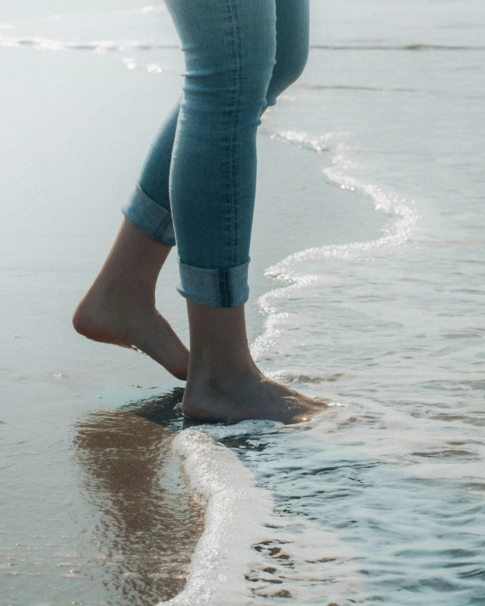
From the camera, how far is the rolled-up jean cuff @ x=214, y=285 (feet)? A rough figure will do. Just the number. -> 6
